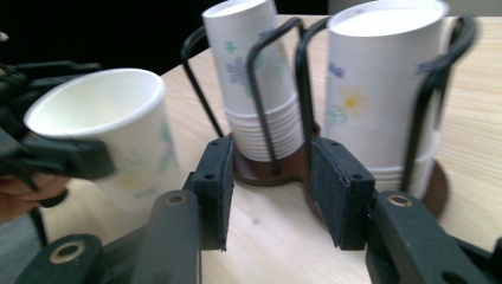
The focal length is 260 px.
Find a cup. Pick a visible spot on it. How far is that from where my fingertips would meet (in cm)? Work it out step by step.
Where the fingertips would meet: pixel (271, 156), depth ≈ 11.2 cm
Cup: pixel (105, 107), depth ≈ 17.6 cm
Ahead = object depth − fingertip depth = 17.6 − 11.2 = 6.4 cm
Right of the fingertips ≈ -10.8 cm
Down from the fingertips ≈ -3.0 cm
Total distance = √(ahead² + right² + down²) = √(6.4² + (-10.8)² + (-3.0)²) = 12.9 cm
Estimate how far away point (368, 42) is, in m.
0.12
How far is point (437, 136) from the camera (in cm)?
15.7
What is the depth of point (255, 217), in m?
0.22
